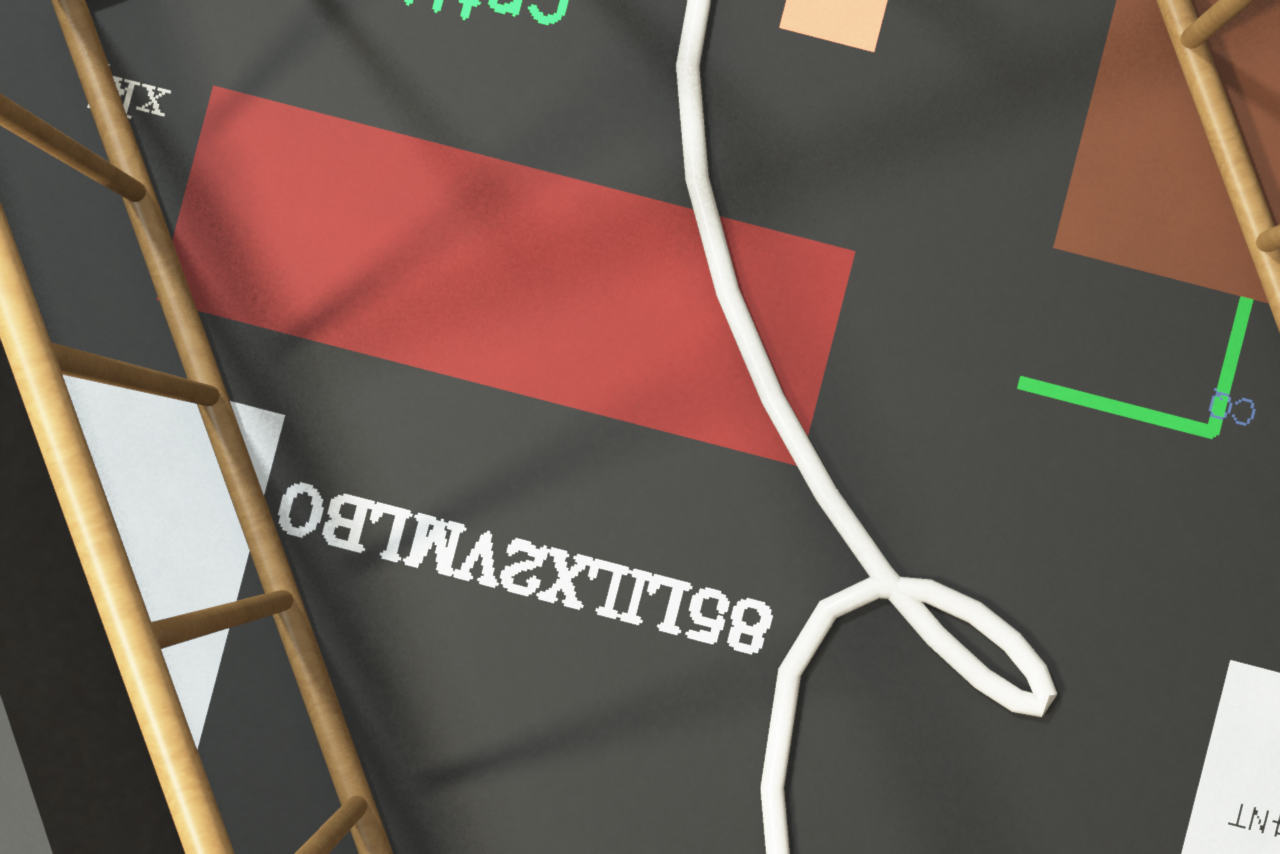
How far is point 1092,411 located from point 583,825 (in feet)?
0.491

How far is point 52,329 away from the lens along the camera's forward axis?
0.639 meters

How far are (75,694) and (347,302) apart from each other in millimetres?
115

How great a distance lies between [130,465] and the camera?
638 millimetres

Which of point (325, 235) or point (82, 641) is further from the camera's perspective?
point (325, 235)

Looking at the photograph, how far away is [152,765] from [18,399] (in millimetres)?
88

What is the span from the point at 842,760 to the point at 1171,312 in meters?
0.127

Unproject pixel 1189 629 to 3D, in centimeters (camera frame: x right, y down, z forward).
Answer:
(12.5, 4.6, 63.7)

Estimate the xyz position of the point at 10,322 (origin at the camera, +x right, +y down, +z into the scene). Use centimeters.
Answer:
(-10.0, -1.7, 44.3)

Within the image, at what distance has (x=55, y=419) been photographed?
442 millimetres

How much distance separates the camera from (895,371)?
63.8 cm

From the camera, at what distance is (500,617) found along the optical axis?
0.637m

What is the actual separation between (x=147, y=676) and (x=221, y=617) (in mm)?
81

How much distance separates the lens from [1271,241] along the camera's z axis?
617 mm

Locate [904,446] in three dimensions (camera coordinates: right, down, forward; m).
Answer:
(0.060, 0.004, 0.638)

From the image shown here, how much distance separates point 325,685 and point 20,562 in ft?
0.290

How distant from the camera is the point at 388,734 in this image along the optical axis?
0.636 m

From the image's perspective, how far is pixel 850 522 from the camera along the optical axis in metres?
0.632

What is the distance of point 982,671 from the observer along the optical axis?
2.071 ft
